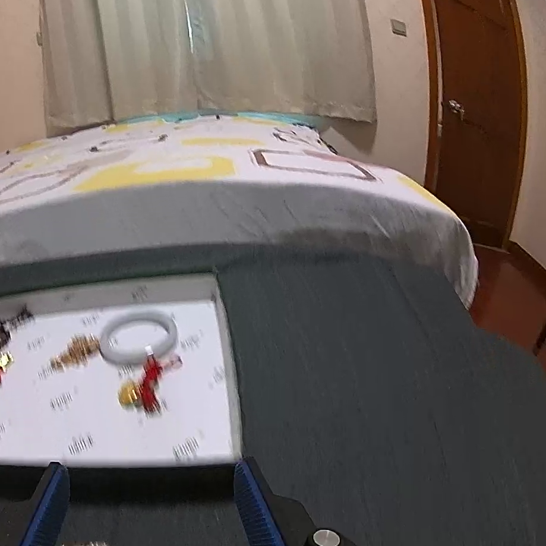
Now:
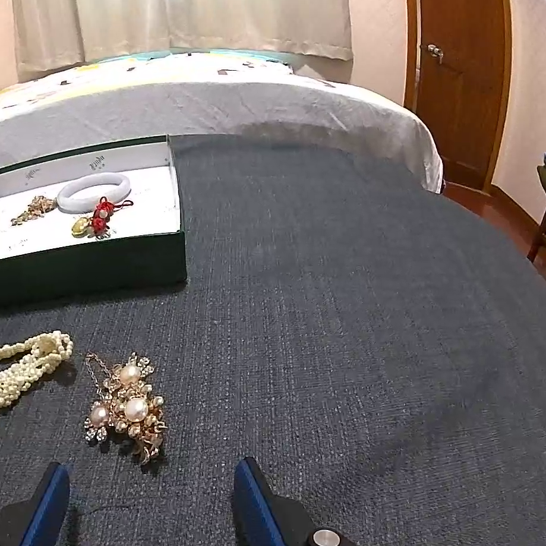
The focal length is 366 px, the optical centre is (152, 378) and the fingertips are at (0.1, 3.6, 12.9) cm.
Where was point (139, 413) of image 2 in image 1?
out of view
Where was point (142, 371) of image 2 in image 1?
out of view
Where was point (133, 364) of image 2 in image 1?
out of view
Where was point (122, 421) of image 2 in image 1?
out of view
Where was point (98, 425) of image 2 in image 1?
out of view
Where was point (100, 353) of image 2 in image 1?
out of view
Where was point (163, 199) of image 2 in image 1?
[212, 358]
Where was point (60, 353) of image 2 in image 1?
out of view
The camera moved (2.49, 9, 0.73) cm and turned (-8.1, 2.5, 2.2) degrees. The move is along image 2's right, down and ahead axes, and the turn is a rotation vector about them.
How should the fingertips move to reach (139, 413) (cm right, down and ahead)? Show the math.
In image 1: out of view, so can't triangulate
Depth: about 13.6 cm
Right of the camera = (x - centre x) * depth / focal length = (139 - 152) * 13.6 / 366 = -0.5 cm
Down from the camera = (y - centre y) * depth / focal length = (413 - 378) * 13.6 / 366 = 1.3 cm
From the fingertips = (right, down, depth) - fingertips = (-0.5, 1.3, 13.6) - (0.1, 3.6, 12.9) = (-0.6, -2.3, 0.7) cm
Between the fingers? no
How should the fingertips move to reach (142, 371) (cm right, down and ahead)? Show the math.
In image 1: out of view, so can't triangulate
Depth: about 15.2 cm
Right of the camera = (x - centre x) * depth / focal length = (142 - 152) * 15.2 / 366 = -0.4 cm
Down from the camera = (y - centre y) * depth / focal length = (371 - 378) * 15.2 / 366 = -0.3 cm
From the fingertips = (right, down, depth) - fingertips = (-0.4, -0.3, 15.2) - (0.1, 3.6, 12.9) = (-0.5, -3.9, 2.3) cm
Between the fingers? no
